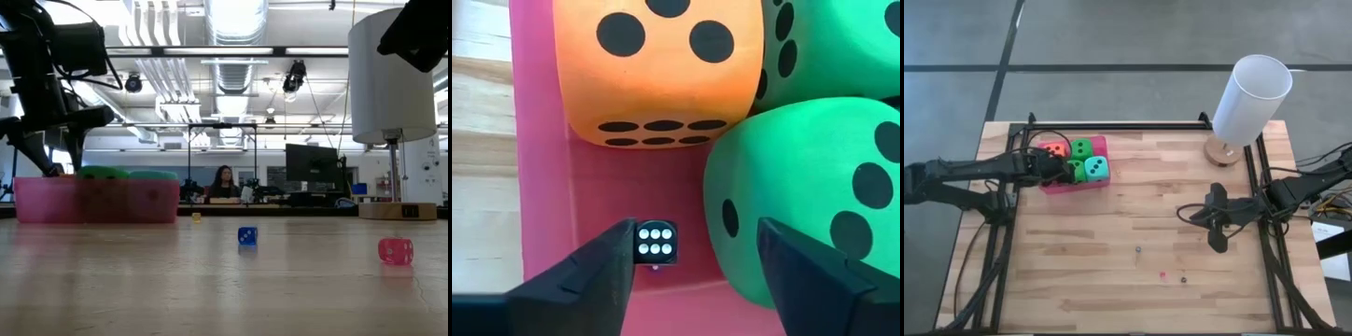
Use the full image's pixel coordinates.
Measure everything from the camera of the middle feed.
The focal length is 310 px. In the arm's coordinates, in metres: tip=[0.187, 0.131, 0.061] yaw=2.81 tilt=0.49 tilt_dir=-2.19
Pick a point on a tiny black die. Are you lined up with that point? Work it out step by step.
Tiny black die: at (657, 242)
Where the gripper would land: (670, 221)
Gap right in the picture ≈ -0.016 m
Gap up in the picture ≈ -0.005 m
Picture right, in the arm's axes = (cos(yaw), sin(yaw)) = (cos(2.81), sin(2.81)) = (-0.946, 0.326)
Picture up, in the arm's axes = (-sin(yaw), cos(yaw)) = (-0.326, -0.946)
Move = gap right × picture right + gap up × picture up = -0.016 × (-0.946, 0.326) + (-0.005) × (-0.326, -0.946) = (0.017, 0.000) m
Target = tip + move = (0.187, 0.131) + (0.017, 0.000) = (0.204, 0.131) m
Distance to move = √(0.017² + 0.000²) = 0.017 m
Lined up (within 0.02 m)? 0.017 < 0.02, so yes
